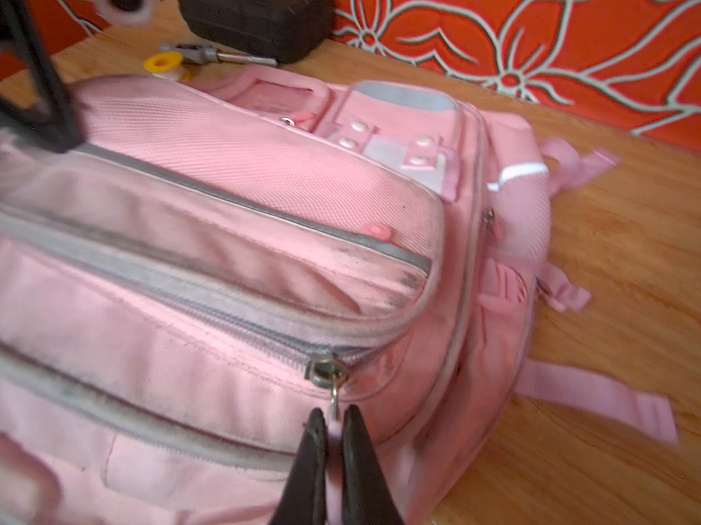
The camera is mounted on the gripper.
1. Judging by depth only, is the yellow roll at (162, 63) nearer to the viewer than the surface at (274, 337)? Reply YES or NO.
NO
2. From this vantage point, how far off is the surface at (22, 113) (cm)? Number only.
12.1
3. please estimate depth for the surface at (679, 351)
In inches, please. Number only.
9.4
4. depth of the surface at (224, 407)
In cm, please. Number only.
10.9
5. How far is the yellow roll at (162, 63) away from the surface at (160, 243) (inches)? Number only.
18.8
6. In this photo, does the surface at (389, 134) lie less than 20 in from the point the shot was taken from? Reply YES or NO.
YES
